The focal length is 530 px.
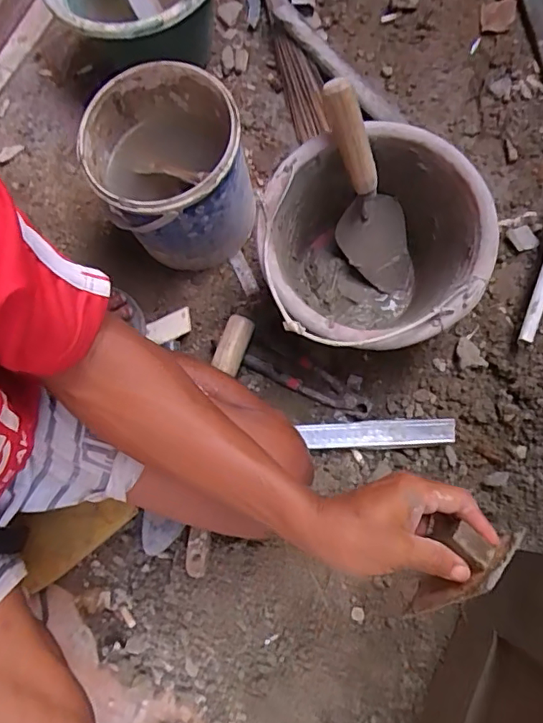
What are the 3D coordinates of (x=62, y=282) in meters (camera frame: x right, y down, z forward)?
(-0.135, -0.051, 0.342)

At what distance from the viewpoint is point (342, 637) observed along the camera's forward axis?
0.66m

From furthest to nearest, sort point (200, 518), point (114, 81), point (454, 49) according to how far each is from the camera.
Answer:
point (454, 49) > point (114, 81) > point (200, 518)

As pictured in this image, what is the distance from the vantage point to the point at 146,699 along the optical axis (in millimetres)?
669

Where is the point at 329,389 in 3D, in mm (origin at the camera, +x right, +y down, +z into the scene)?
(72, 34, 661)

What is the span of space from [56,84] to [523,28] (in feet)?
2.32

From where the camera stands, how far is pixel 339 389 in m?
0.66

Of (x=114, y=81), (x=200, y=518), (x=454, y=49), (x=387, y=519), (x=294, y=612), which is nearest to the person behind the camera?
(x=387, y=519)

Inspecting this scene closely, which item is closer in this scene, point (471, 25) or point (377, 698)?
point (377, 698)

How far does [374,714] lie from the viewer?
2.113 feet

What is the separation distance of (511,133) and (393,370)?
387mm

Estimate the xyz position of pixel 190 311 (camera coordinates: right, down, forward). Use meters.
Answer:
(-0.110, -0.068, 0.721)

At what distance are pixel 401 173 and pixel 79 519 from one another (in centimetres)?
55.9

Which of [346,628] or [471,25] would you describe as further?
[471,25]

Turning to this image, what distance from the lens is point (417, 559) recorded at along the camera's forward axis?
0.38 m

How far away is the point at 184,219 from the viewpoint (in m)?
0.60

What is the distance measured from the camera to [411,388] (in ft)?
2.19

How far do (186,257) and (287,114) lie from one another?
285 mm

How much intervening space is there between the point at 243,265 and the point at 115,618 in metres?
0.49

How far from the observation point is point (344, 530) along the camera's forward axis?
0.38 m

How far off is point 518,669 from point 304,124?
71.9 centimetres

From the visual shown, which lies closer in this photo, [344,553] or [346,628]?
[344,553]

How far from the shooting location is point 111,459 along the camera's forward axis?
0.47 m
